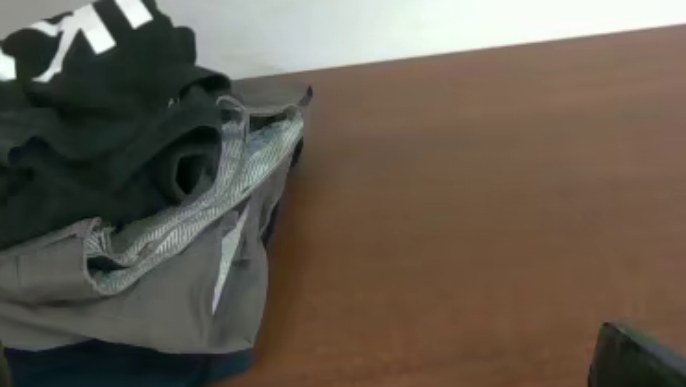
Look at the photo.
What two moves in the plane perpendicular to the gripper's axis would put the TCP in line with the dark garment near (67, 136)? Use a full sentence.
Aligning the claw with the dark garment near (67, 136) in the gripper's frame takes 132 millimeters to the left and 70 millimeters down.

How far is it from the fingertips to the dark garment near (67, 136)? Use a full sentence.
The gap from the gripper tips to the dark garment near (67, 136) is around 275 millimeters.

